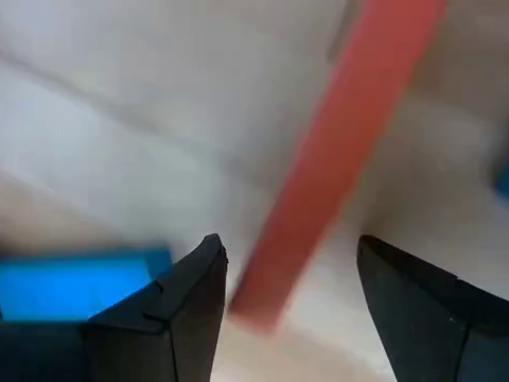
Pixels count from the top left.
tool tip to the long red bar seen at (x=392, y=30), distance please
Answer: 6.8 cm
